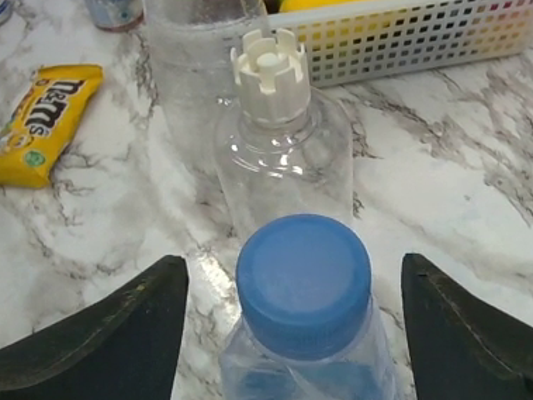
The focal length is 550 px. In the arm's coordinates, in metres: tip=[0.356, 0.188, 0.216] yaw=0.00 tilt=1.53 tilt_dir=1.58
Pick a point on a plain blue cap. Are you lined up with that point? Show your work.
Plain blue cap: at (303, 269)
Spot straight below the gripper: (292, 268)
Offset right in the picture ≈ 0.004 m
Offset up in the picture ≈ -0.010 m
Picture right, in the arm's axes = (cos(yaw), sin(yaw)) = (cos(0.00), sin(0.00)) = (1.000, 0.000)
Picture up, in the arm's axes = (-sin(yaw), cos(yaw)) = (0.000, 1.000)
Move = offset right × picture right + offset up × picture up = 0.004 × (1.000, 0.000) + (-0.010) × (0.000, 1.000) = (0.004, -0.010) m
Goal = tip + move = (0.356, 0.188) + (0.004, -0.010) = (0.360, 0.178) m
Length of the move = √(0.004² + (-0.010)²) = 0.011 m
Lined up (within 0.02 m)? 0.011 < 0.02, so yes
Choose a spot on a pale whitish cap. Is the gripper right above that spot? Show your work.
Pale whitish cap: at (272, 66)
Spot straight below the gripper: (292, 268)
Offset right in the picture ≈ -0.011 m
Offset up in the picture ≈ 0.102 m
Picture right, in the arm's axes = (cos(yaw), sin(yaw)) = (cos(0.00), sin(0.00)) = (1.000, 0.000)
Picture up, in the arm's axes = (-sin(yaw), cos(yaw)) = (0.000, 1.000)
Move = offset right × picture right + offset up × picture up = -0.011 × (1.000, 0.000) + 0.102 × (0.000, 1.000) = (-0.011, 0.102) m
Goal = tip + move = (0.356, 0.188) + (-0.011, 0.102) = (0.345, 0.290) m
Length of the move = √((-0.011)² + 0.102²) = 0.103 m
Lined up (within 0.02 m)? 0.103 ≥ 0.02, so no
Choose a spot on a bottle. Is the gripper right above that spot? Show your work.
Bottle: at (280, 137)
Spot straight below the gripper: (292, 268)
Offset right in the picture ≈ -0.010 m
Offset up in the picture ≈ 0.095 m
Picture right, in the arm's axes = (cos(yaw), sin(yaw)) = (cos(0.00), sin(0.00)) = (1.000, 0.000)
Picture up, in the arm's axes = (-sin(yaw), cos(yaw)) = (0.000, 1.000)
Move = offset right × picture right + offset up × picture up = -0.010 × (1.000, 0.000) + 0.095 × (0.000, 1.000) = (-0.010, 0.095) m
Goal = tip + move = (0.356, 0.188) + (-0.010, 0.095) = (0.346, 0.283) m
Length of the move = √((-0.010)² + 0.095²) = 0.096 m
Lined up (within 0.02 m)? 0.096 ≥ 0.02, so no
